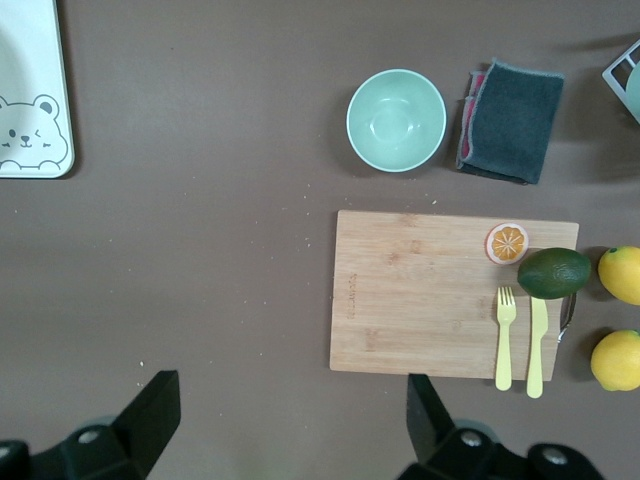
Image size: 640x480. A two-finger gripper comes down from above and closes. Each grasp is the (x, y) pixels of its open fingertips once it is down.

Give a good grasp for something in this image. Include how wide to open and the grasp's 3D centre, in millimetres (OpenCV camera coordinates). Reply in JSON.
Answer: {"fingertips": [[529, 300], [568, 241]], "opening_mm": 90, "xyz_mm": [294, 39, 500]}

